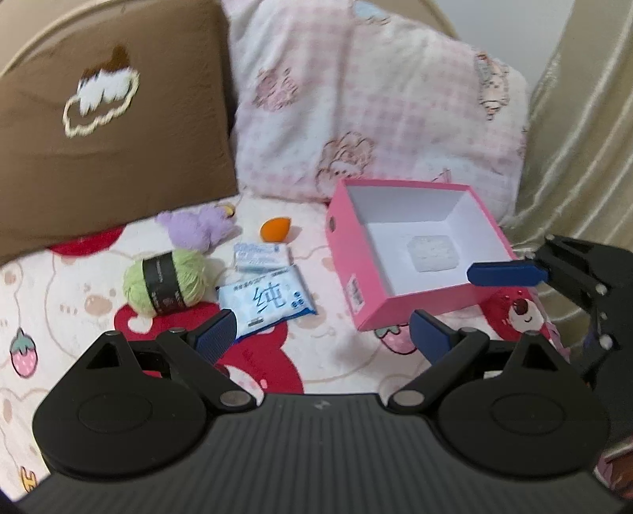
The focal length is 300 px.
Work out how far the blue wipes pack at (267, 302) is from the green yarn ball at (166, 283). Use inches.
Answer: About 5.5 in.
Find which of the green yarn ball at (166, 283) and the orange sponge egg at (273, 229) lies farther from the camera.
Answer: The orange sponge egg.
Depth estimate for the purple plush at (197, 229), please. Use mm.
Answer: About 418 mm.
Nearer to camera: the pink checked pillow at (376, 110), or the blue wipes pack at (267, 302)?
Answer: The blue wipes pack.
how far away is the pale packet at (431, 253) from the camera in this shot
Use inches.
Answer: About 20.4 in.
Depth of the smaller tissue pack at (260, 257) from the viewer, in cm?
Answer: About 43.9 cm.
